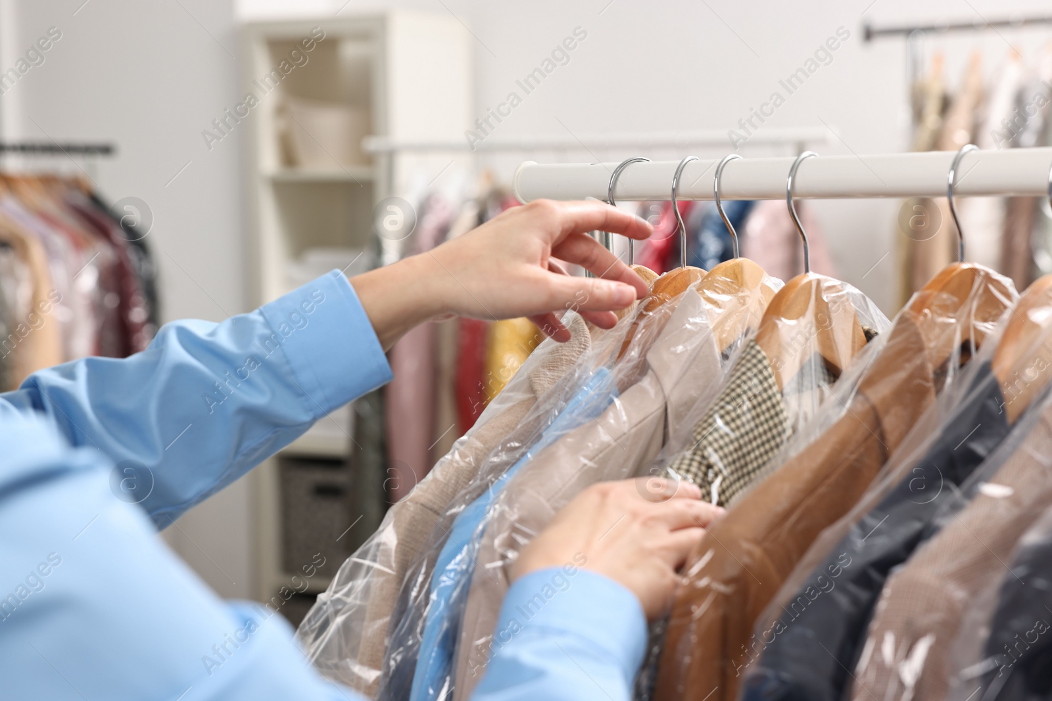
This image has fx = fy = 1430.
distance from the yellow garment at (507, 351) to the shirt cuff at (578, 613) is roughly 4 feet
Of the yellow garment at (507, 351) and the plastic-wrapped garment at (762, 407), the one with the larger depth is the yellow garment.
Looking through the camera, the wooden hanger at (808, 315) is about 4 feet away.
The z-distance from the camera to the shirt cuff at (578, 613) is 3 feet.
